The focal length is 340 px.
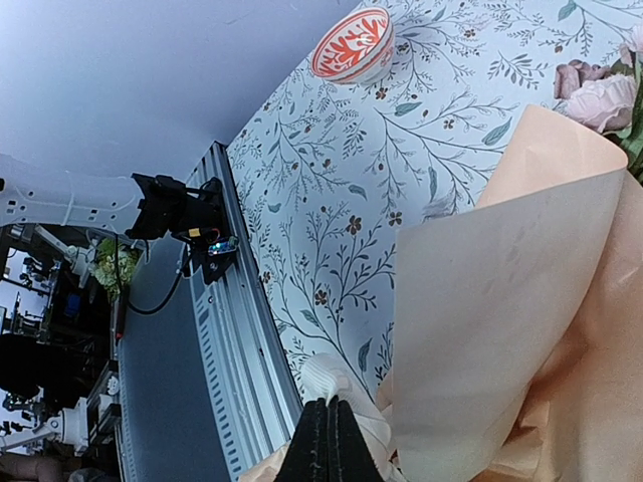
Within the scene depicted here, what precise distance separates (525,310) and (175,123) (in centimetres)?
66.2

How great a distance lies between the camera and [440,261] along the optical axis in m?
0.08

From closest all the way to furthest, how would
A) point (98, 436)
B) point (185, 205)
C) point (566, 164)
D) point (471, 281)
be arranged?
1. point (471, 281)
2. point (566, 164)
3. point (185, 205)
4. point (98, 436)

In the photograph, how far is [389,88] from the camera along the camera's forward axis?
1.189 feet

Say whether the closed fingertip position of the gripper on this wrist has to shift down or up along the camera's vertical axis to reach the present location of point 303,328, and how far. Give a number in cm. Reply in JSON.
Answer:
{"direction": "down", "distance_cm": 3.5}

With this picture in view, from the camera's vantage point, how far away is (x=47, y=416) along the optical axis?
653mm

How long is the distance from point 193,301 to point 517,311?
0.48 meters

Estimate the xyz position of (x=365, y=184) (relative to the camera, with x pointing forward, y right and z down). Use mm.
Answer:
(339, 42, -55)

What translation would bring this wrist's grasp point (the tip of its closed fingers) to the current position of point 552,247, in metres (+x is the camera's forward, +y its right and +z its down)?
(0.004, 0.076, -0.050)

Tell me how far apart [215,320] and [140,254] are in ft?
1.49

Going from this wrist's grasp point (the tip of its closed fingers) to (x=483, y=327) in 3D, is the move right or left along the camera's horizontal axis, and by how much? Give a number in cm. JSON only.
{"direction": "right", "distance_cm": 5.0}

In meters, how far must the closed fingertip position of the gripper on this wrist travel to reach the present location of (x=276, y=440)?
0.26

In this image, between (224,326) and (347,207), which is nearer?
(347,207)

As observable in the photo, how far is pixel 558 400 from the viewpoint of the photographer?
12.2cm

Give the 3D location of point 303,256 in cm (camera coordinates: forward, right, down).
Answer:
(36.4, -2.1, 1.8)

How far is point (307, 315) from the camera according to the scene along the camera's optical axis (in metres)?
0.33

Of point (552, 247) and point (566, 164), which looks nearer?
point (552, 247)

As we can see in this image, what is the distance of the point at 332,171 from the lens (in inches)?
14.97

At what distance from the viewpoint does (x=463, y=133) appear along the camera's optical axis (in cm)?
27.8

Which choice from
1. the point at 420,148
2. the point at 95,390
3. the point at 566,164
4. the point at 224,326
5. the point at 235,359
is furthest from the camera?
the point at 95,390

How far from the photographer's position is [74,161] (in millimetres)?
563

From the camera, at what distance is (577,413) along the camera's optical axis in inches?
4.14

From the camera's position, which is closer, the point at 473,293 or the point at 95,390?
the point at 473,293

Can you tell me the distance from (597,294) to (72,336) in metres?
3.71

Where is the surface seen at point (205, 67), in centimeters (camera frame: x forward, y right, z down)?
(54.5, -21.5, -31.2)

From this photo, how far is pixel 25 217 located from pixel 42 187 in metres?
0.04

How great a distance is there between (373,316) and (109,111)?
0.60m
